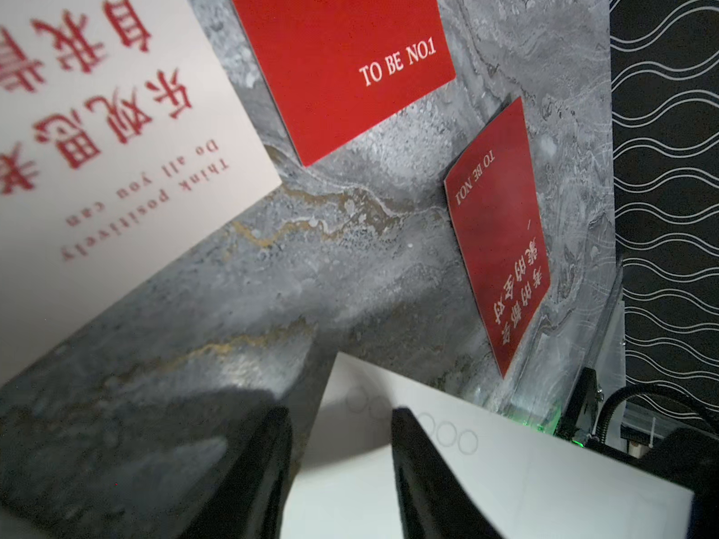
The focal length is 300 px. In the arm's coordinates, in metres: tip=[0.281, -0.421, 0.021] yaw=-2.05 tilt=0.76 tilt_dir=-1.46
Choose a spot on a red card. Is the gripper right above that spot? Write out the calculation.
Red card: at (491, 181)
Going straight down, the gripper lands at: (338, 424)
Offset right in the image: about 0.111 m
Offset up in the image: about 0.083 m
Image right, in the arm's axes = (cos(yaw), sin(yaw)) = (cos(-2.05), sin(-2.05)) = (-0.461, -0.887)
Image up, in the arm's axes = (-sin(yaw), cos(yaw)) = (0.887, -0.461)
Move = offset right * image right + offset up * image up = 0.111 * (-0.461, -0.887) + 0.083 * (0.887, -0.461) = (0.022, -0.137) m
Target = tip + move = (0.281, -0.421) + (0.022, -0.137) = (0.303, -0.558) m
Distance to move = sqrt(0.022^2 + (-0.137)^2) = 0.139 m
Lined up (within 0.02 m)? 0.139 >= 0.02, so no
